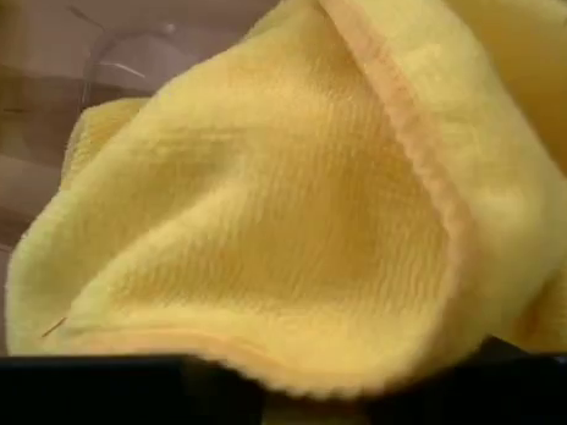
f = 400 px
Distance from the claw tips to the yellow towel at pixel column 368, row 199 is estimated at 3.7 centimeters.
